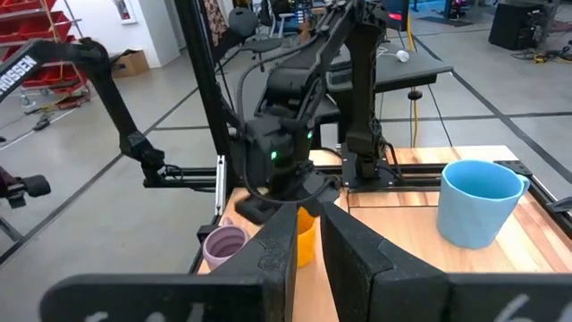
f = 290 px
How far in front of the tool tip does the blue mug seen at (483,188) sit along the approach axis, ignoring sideways offset? Measure in centimetres.
~26.0 cm
How far to the left or right of where the gripper is pointing is the blue mug seen at (483,188)? Measure in centimetres.
26.4 cm right
